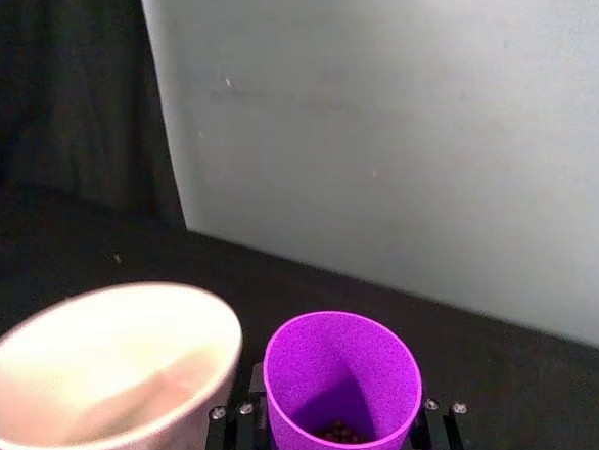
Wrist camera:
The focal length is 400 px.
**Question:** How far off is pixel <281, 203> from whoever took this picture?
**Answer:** approximately 85 centimeters

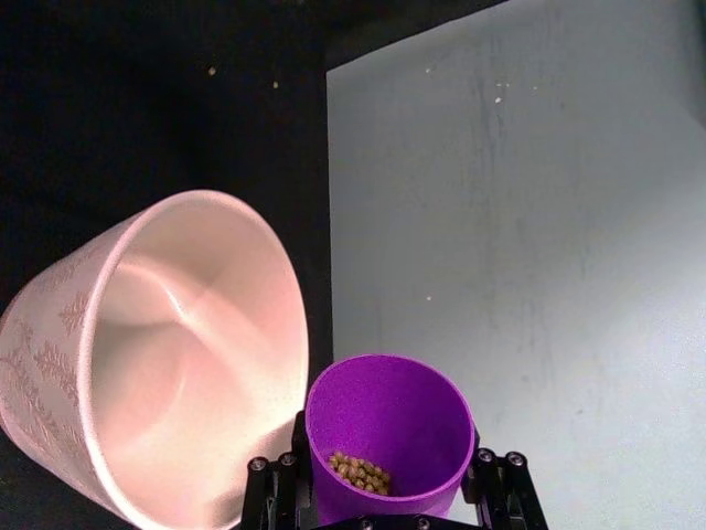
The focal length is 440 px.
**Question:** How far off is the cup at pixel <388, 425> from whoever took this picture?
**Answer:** approximately 17 centimeters

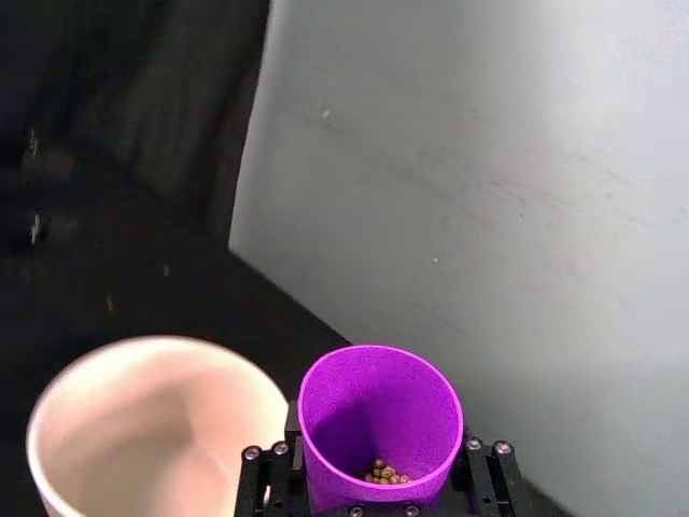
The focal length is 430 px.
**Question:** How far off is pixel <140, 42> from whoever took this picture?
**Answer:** approximately 76 centimeters

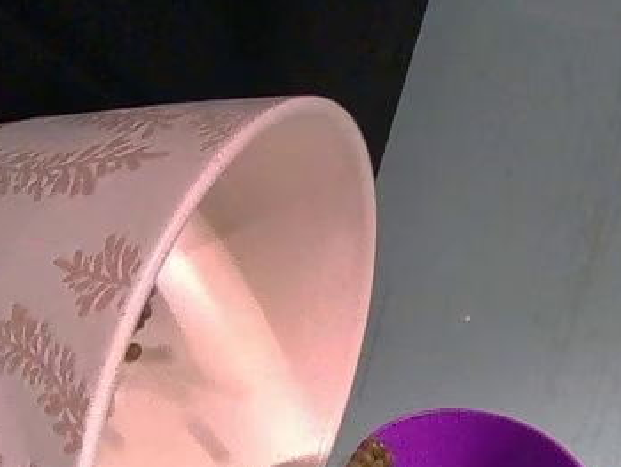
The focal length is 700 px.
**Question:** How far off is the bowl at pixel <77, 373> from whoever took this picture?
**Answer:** approximately 11 centimeters

